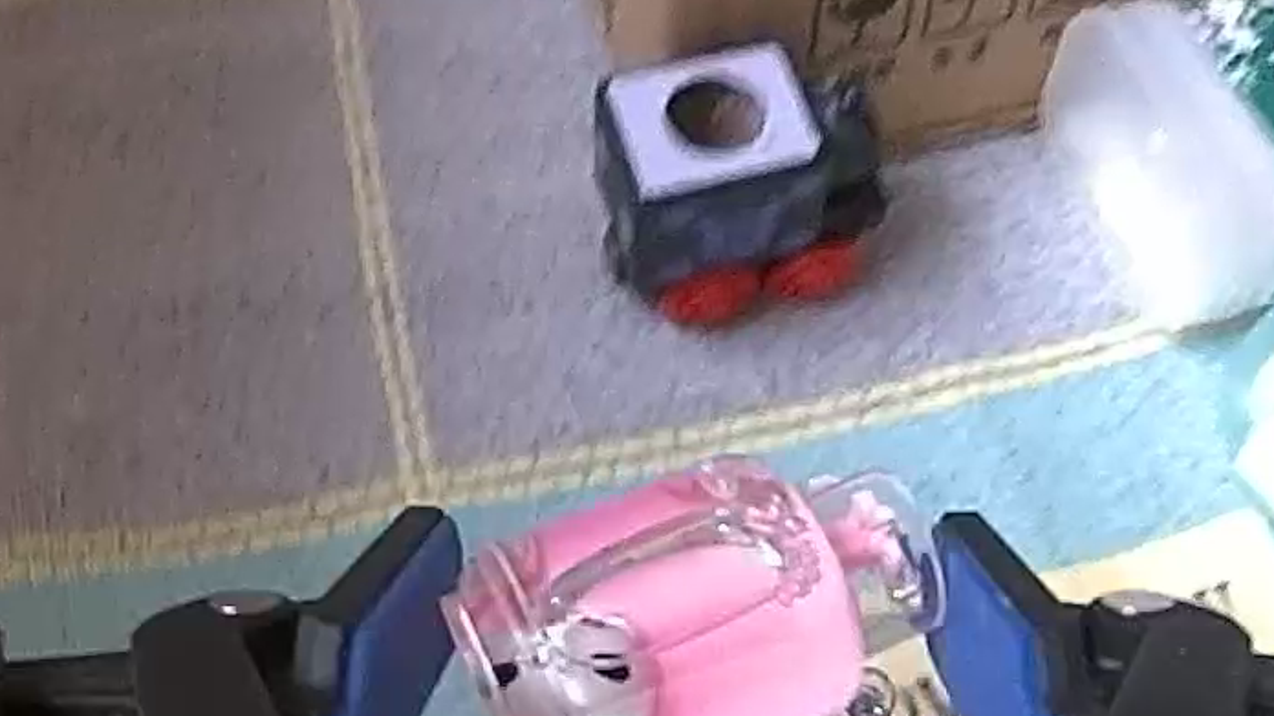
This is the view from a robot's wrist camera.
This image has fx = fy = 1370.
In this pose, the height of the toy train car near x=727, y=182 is 47 mm.
